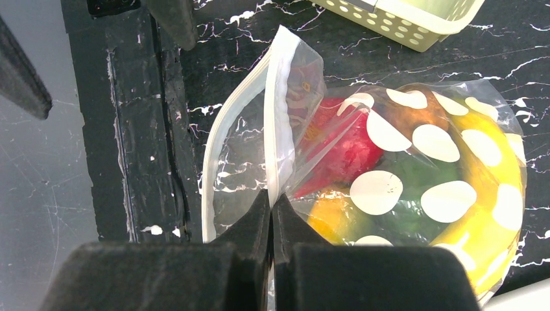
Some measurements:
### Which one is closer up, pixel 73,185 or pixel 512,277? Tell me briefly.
Pretty sure it's pixel 512,277.

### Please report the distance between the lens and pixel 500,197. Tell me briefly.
Its depth is about 16.5 centimetres.

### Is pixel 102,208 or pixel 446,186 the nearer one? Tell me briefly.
Pixel 446,186 is in front.

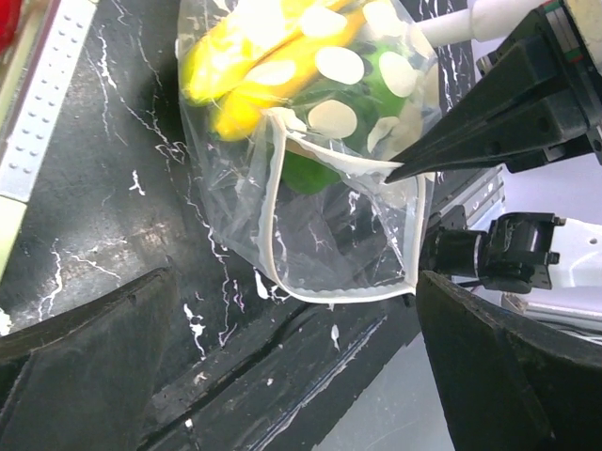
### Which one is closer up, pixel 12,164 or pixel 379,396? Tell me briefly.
Pretty sure it's pixel 12,164.

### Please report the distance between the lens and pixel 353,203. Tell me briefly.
Its depth is about 41.6 centimetres.

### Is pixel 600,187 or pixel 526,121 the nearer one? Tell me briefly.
Pixel 526,121 is in front.

